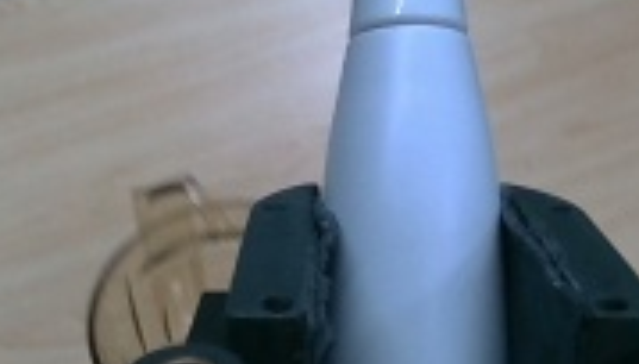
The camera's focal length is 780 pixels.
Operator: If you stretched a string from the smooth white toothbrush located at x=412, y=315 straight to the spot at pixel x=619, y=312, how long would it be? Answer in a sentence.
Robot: The segment joining the smooth white toothbrush located at x=412, y=315 and the spot at pixel x=619, y=312 has a length of 0.025 metres.
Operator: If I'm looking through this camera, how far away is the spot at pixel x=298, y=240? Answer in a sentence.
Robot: The depth of the spot at pixel x=298, y=240 is 0.086 metres.
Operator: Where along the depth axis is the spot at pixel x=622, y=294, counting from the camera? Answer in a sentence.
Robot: The depth at the spot at pixel x=622, y=294 is 0.075 metres.
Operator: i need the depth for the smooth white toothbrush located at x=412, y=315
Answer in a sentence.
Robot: In camera coordinates, the smooth white toothbrush located at x=412, y=315 has a depth of 0.090 metres.
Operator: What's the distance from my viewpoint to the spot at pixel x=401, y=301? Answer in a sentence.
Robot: The spot at pixel x=401, y=301 appears at a camera distance of 0.091 metres.
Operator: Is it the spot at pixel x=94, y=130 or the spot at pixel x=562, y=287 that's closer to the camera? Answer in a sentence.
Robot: Out of the spot at pixel x=94, y=130 and the spot at pixel x=562, y=287, closest to the camera is the spot at pixel x=562, y=287.
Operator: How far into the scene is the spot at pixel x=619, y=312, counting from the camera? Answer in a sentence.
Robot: From the viewpoint of this photo, the spot at pixel x=619, y=312 is 0.073 metres away.
